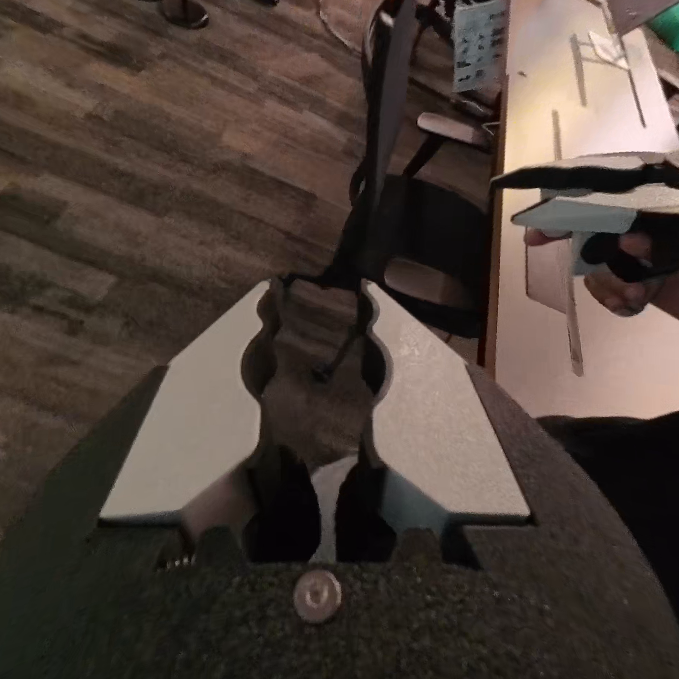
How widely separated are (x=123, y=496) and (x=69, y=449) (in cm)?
122.4

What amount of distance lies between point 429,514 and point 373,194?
79.5 centimetres

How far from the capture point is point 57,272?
121.9 centimetres

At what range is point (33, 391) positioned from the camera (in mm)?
1059

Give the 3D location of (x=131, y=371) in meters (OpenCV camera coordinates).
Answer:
(-0.644, 0.096, 1.167)

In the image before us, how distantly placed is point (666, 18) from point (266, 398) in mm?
6085

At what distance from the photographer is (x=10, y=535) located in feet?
0.194

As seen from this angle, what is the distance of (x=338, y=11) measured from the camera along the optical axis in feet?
8.372

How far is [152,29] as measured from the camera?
73.98 inches

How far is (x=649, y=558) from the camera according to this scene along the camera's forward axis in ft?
0.743

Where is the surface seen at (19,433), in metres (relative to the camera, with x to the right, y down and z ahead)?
(-0.862, 0.250, 1.009)

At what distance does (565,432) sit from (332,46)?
8.954 feet

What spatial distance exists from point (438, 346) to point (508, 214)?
91.8 centimetres

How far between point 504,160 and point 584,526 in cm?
112.6

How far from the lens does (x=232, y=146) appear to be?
1.706 m

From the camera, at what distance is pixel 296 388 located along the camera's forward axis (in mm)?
1316

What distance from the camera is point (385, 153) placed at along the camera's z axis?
834mm

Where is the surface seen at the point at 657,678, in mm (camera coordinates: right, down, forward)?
(38, 40, 49)
